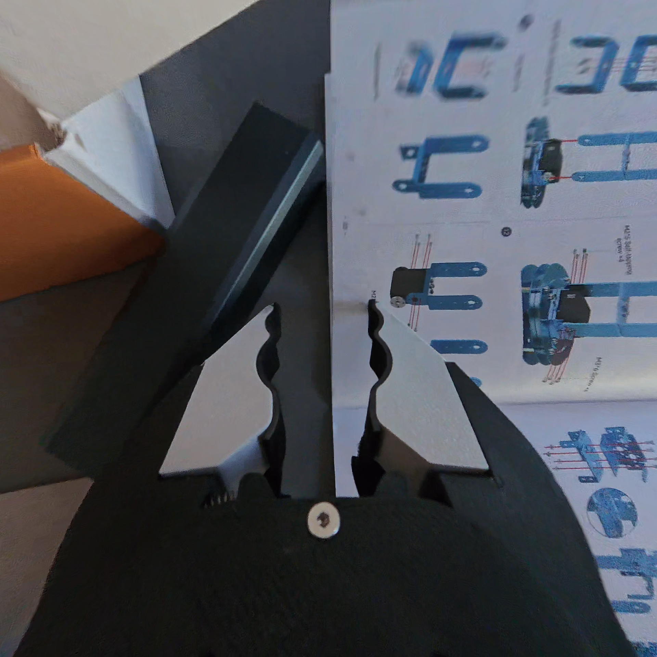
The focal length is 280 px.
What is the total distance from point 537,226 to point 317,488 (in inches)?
7.58

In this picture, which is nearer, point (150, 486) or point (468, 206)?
point (150, 486)

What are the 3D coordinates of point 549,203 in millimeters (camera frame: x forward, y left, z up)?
(155, -124, 70)

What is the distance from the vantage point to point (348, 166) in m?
0.163

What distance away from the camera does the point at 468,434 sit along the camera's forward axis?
0.228 feet

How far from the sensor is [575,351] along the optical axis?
5.91 inches

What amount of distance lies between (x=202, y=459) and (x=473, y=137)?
206 millimetres

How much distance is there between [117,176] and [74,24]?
59 mm

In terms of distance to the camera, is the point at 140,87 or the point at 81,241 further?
the point at 140,87

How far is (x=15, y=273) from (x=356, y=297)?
6.85 inches

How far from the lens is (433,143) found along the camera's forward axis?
162 mm

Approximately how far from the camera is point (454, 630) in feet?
0.127

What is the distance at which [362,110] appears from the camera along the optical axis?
0.167 m

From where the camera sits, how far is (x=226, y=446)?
0.067 meters

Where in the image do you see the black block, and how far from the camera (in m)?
(248, 213), 0.124 m

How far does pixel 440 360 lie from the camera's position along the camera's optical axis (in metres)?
0.094

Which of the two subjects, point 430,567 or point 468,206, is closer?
point 430,567

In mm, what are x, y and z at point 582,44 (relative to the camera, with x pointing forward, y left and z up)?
(163, -151, 168)
